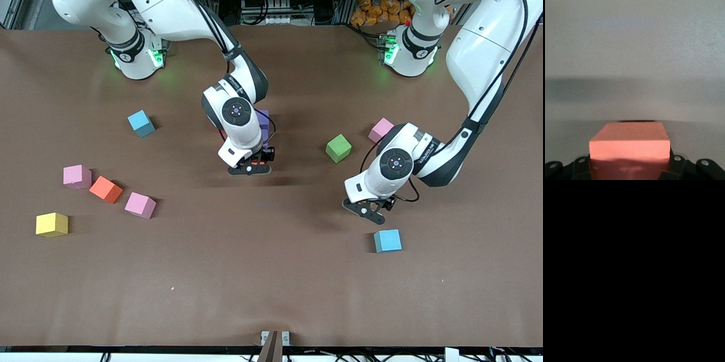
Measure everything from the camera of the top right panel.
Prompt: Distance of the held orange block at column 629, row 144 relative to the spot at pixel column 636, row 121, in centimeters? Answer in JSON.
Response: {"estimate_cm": 7.5}

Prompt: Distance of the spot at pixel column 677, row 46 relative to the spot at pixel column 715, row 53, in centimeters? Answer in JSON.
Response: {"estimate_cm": 4.3}

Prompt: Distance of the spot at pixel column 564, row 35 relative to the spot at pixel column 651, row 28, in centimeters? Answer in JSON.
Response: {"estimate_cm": 10.3}

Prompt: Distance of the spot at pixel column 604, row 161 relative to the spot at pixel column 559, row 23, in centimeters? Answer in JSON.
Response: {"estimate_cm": 15.9}

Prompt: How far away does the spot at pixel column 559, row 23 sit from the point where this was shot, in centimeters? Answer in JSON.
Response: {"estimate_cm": 17.3}

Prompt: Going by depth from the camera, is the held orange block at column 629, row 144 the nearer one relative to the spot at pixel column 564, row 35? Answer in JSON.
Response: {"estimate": true}

